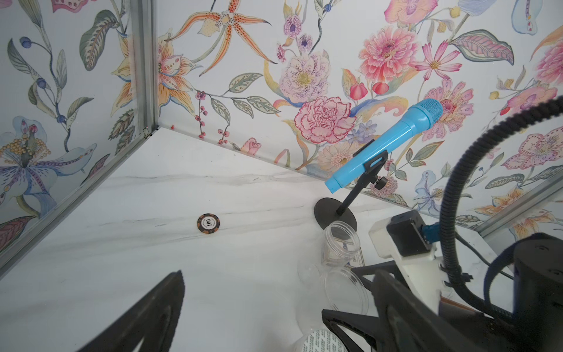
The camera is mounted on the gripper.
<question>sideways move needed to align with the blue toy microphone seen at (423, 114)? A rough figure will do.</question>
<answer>right by 246 millimetres</answer>
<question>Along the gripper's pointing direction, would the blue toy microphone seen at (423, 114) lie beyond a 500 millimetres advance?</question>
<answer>no</answer>
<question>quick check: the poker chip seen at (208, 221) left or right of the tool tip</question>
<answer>left</answer>
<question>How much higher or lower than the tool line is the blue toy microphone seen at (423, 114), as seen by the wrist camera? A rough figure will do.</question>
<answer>up by 18 millimetres</answer>
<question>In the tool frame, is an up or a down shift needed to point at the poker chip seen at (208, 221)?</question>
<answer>down</answer>
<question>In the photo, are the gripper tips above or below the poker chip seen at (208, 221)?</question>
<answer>below</answer>
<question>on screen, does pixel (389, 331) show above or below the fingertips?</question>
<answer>below</answer>
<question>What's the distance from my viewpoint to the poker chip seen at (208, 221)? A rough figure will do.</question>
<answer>368 millimetres</answer>
